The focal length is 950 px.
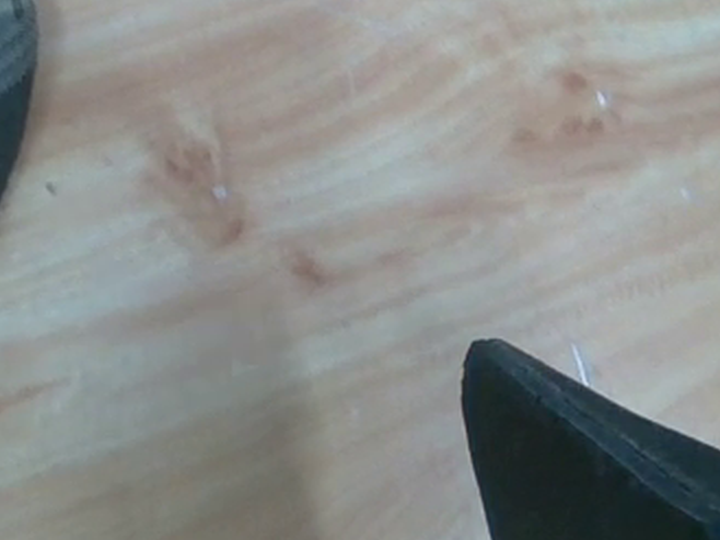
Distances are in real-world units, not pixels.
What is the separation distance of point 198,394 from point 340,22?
9.4cm

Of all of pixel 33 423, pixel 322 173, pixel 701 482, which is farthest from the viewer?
pixel 322 173

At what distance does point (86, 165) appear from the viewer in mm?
207

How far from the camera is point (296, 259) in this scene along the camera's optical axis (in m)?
0.211

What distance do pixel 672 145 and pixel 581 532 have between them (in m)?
0.143

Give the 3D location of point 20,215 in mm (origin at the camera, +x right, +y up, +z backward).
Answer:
(-76, 12, -202)

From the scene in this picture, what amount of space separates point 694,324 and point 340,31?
103mm

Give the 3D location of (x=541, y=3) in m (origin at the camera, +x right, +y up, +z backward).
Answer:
(0.042, 0.064, -0.235)

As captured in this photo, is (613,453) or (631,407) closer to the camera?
(613,453)

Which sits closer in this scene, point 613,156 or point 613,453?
point 613,453

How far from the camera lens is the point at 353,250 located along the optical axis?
21.4 cm

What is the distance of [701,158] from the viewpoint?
233mm

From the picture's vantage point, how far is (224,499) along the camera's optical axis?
19.8 cm

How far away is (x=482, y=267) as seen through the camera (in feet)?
0.716

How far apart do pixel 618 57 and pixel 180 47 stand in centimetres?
10.4

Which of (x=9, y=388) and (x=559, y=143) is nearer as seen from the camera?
(x=9, y=388)

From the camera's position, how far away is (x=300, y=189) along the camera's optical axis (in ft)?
0.705

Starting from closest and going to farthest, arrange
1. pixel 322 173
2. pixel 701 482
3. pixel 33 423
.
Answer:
pixel 701 482, pixel 33 423, pixel 322 173

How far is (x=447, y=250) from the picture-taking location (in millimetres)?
218

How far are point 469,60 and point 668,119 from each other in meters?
0.048

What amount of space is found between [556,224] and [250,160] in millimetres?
71

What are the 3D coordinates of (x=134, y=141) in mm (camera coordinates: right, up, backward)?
(-52, 30, -210)

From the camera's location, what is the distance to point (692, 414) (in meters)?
0.219
